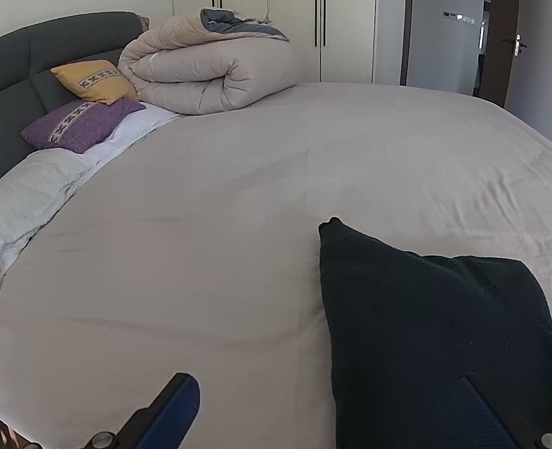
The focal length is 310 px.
Please report the distance between the lens and the spot at (x=172, y=258).
[1] 151 mm
[2] 91 mm
[3] 415 mm
[4] 250 mm
=> 3
the depth at the spot at (x=232, y=273)?
[1] 533 mm
[2] 375 mm
=> 2
Could you estimate how far the spot at (x=159, y=285) is from the camera?
[1] 375 mm
[2] 173 mm
=> 1
Given the spot at (x=80, y=144) and the spot at (x=351, y=173), return the one farther from the camera.
[1] the spot at (x=80, y=144)
[2] the spot at (x=351, y=173)
=> 1
